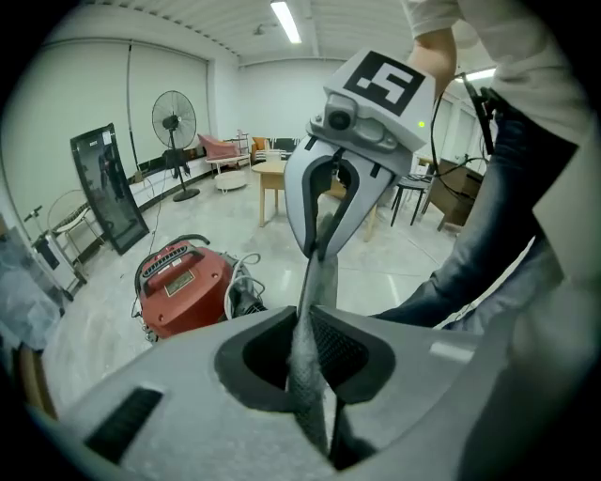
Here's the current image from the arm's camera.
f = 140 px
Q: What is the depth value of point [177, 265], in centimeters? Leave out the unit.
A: 23.2
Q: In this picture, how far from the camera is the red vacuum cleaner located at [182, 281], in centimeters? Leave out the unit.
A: 21.4
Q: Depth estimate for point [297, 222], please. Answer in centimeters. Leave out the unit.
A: 12.6
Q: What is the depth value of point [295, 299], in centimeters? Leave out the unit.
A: 67.2
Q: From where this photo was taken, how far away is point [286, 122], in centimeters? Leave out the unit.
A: 296.5
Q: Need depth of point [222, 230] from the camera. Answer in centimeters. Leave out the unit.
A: 108.4
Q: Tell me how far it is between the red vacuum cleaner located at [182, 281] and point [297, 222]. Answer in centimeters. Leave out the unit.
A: 25.6
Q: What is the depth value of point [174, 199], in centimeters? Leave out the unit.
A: 158.1
